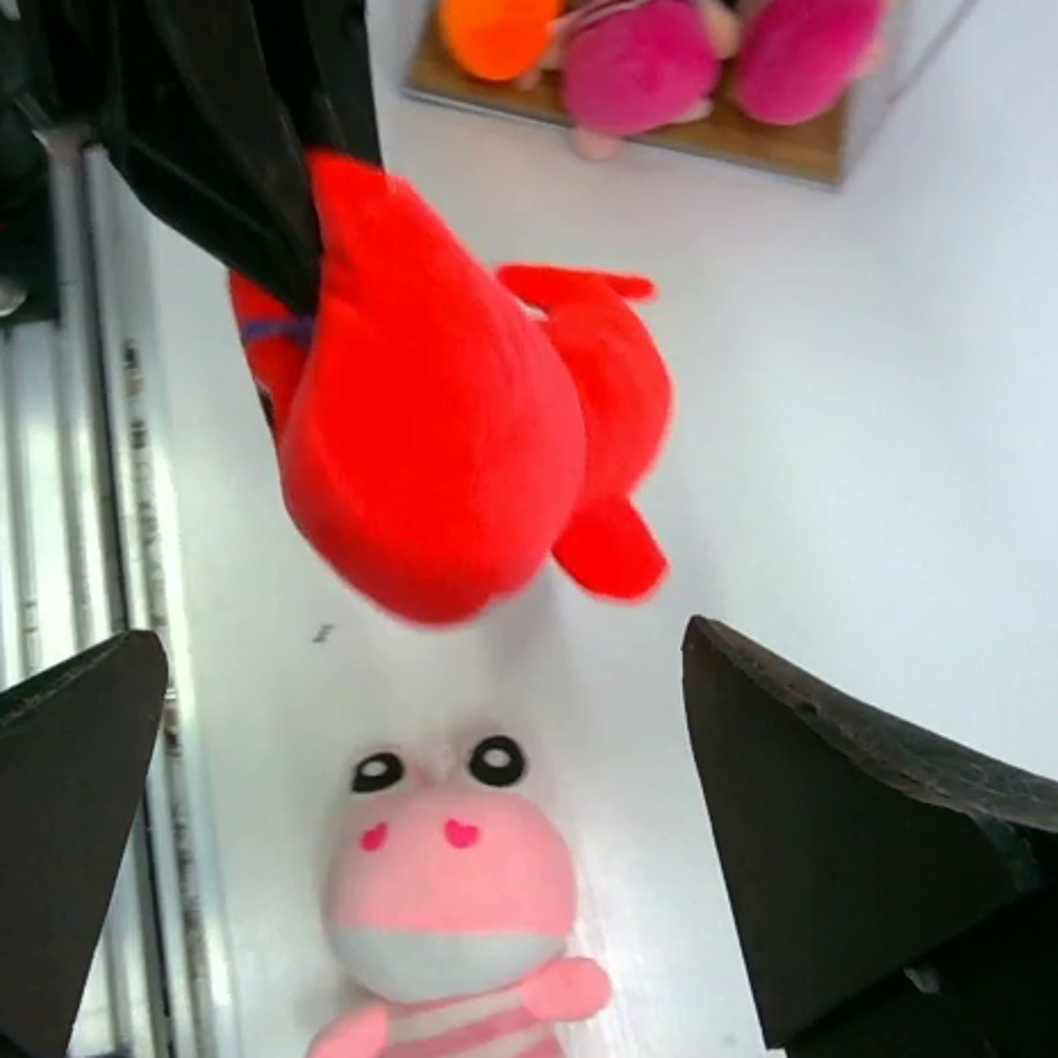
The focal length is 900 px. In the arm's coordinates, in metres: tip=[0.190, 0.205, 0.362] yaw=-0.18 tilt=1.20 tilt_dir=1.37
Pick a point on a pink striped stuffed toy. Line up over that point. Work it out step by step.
Pink striped stuffed toy: pixel (451, 895)
Going straight down, the gripper lands at: (418, 769)
Offset right in the image ≈ 0.014 m
Offset up in the image ≈ -0.055 m
Image right, in the arm's axes = (cos(yaw), sin(yaw)) = (cos(-0.18), sin(-0.18)) = (0.984, -0.179)
Image up, in the arm's axes = (-sin(yaw), cos(yaw)) = (0.179, 0.984)
Move = offset right × image right + offset up × image up = 0.014 × (0.984, -0.179) + (-0.055) × (0.179, 0.984) = (0.004, -0.057) m
Goal = tip + move = (0.190, 0.205) + (0.004, -0.057) = (0.194, 0.148) m
Distance to move = √(0.004² + (-0.057)²) = 0.057 m
Lined up before the move (within 0.02 m)? 0.057 ≥ 0.02, so no
